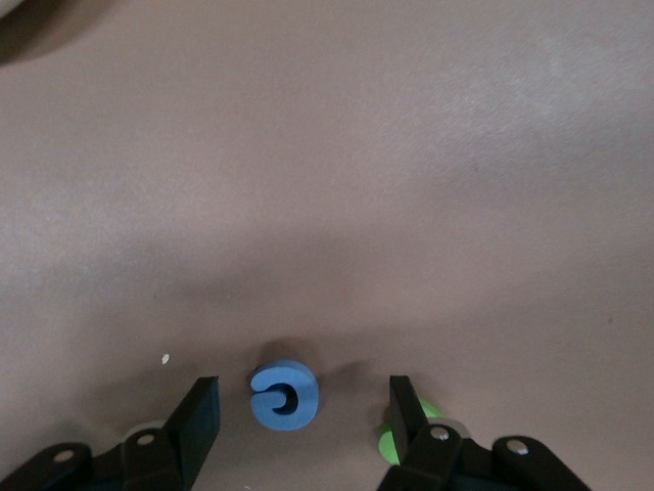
how far is pixel (187, 162) from pixel (405, 100) in real life
Round it. 10 cm
So how far away from us is pixel (347, 432) in this picture? Round it. 19 cm
If I'm looking through this camera, how far away is pixel (88, 234)? Round it. 18 cm
Less than 6.8 cm between the lens and pixel (405, 100)? Nope
Q: distance between pixel (347, 432) and pixel (88, 234)? Round it. 15 cm
In this picture, how far from the camera is pixel (187, 162)? Round it. 18 cm
